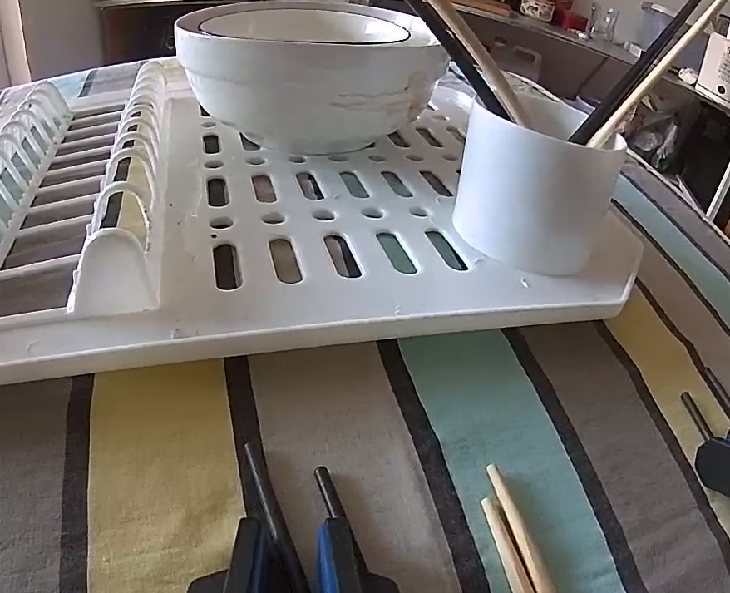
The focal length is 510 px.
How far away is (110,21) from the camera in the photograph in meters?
1.215

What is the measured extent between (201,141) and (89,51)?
1.290m

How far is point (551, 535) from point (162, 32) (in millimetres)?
1611

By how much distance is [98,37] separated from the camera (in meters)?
1.204

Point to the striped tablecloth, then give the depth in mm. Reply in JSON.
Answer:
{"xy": [153, 452], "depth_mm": 132}

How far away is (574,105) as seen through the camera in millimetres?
1397

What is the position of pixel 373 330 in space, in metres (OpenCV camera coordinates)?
(0.003, 0.011, 0.164)

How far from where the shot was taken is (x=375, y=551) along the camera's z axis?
0.120 metres

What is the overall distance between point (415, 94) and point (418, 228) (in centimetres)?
7.9

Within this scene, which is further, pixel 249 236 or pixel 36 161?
pixel 36 161

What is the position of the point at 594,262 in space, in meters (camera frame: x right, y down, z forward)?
(0.106, -0.020, 0.219)

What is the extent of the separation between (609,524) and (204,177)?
0.235m

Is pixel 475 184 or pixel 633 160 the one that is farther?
pixel 633 160

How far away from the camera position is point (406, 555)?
0.120 meters

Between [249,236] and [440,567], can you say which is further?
[249,236]

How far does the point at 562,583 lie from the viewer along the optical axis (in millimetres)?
119

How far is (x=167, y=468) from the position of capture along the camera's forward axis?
0.423ft

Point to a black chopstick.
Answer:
(273, 523)

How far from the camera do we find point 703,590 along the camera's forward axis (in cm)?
12.0
